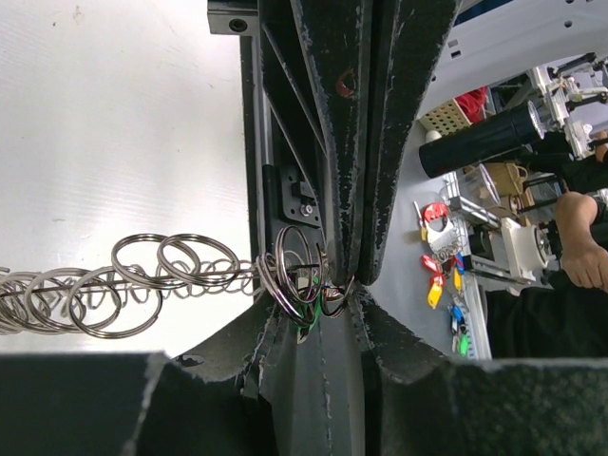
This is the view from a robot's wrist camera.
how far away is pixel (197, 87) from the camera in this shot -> roughly 0.409 m
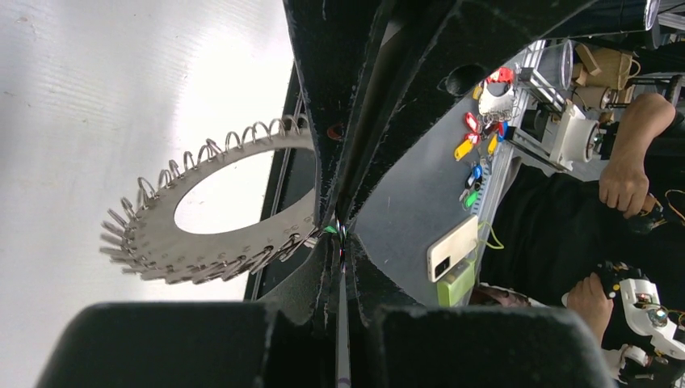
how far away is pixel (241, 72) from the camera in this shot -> roughly 0.345 m
